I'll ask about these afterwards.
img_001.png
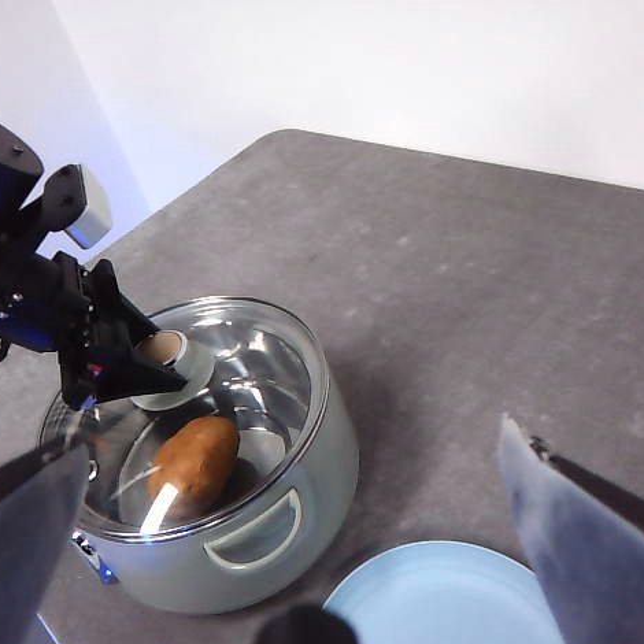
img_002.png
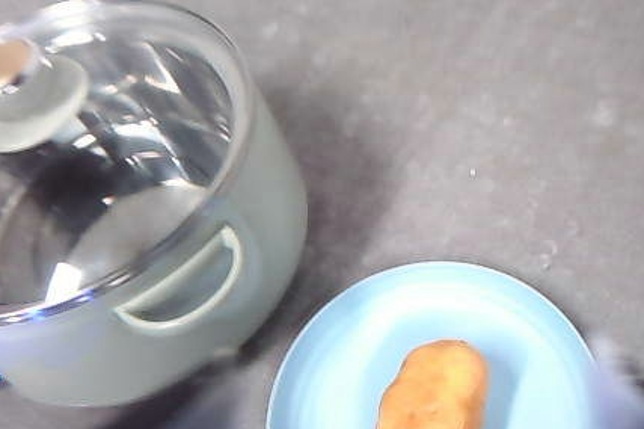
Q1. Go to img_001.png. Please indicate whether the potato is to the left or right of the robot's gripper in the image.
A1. left

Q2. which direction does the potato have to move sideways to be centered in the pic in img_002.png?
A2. left

